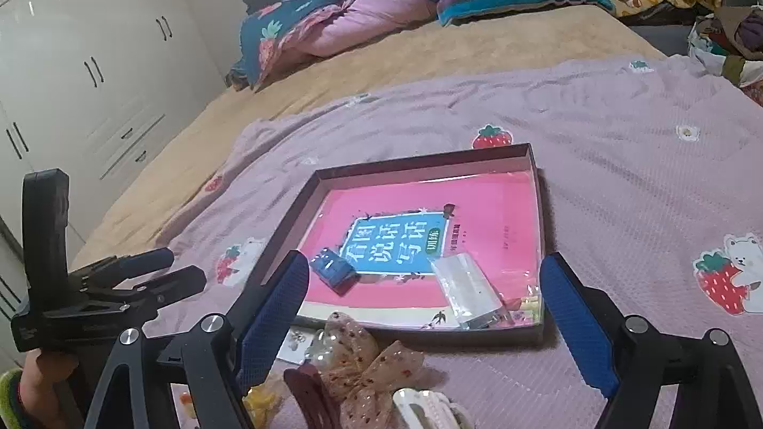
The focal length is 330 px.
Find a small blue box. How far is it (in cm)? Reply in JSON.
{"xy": [334, 268], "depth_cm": 32.0}
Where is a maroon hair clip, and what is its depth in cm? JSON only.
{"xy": [318, 422], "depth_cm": 19.7}
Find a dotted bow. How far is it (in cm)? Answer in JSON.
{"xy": [368, 380], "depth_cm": 20.5}
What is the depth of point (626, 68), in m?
0.50
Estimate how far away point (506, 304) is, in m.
0.26
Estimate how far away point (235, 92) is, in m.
1.52
